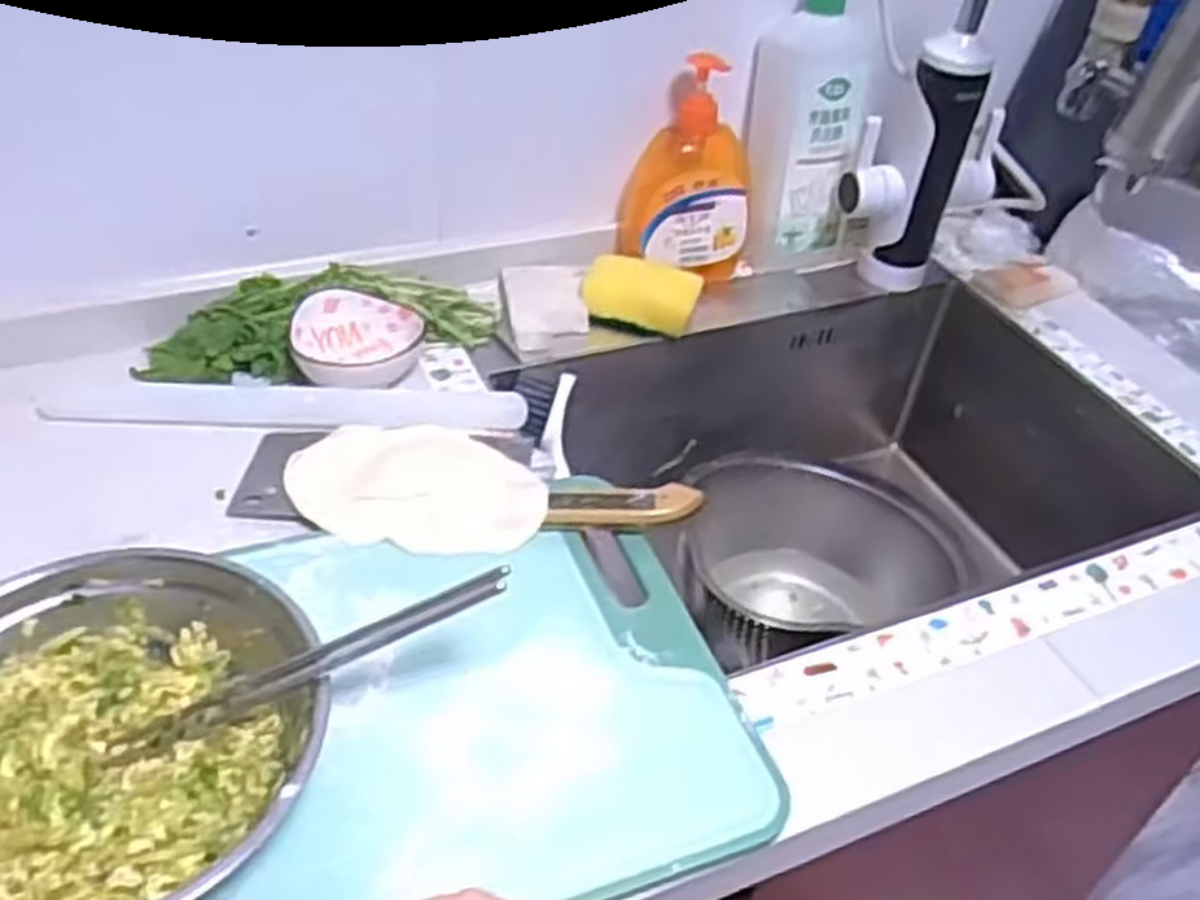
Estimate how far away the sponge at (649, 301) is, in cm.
80.9
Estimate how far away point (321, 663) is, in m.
0.478
